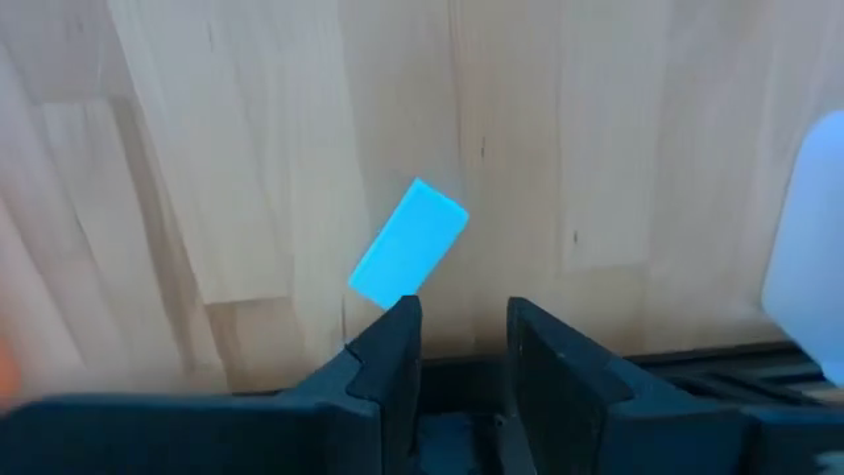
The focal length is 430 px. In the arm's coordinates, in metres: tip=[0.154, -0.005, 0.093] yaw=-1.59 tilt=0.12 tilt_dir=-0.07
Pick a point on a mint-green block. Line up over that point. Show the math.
Mint-green block: at (408, 244)
Going straight down, the gripper lands at: (446, 235)
Error right in the image ≈ -0.018 m
Error up in the image ≈ -0.004 m
Image right, in the arm's axes = (cos(yaw), sin(yaw)) = (cos(-1.59), sin(-1.59)) = (-0.019, -1.000)
Image up, in the arm's axes = (-sin(yaw), cos(yaw)) = (1.000, -0.019)
Move = error right * image right + error up * image up = -0.018 * (-0.019, -1.000) + (-0.004) * (1.000, -0.019) = (-0.004, 0.018) m
Goal = tip + move = (0.154, -0.005) + (-0.004, 0.018) = (0.150, 0.013) m
Distance to move = sqrt((-0.004)^2 + 0.018^2) = 0.018 m
Lined up to begin with (within 0.02 m)? 0.018 < 0.02, so yes
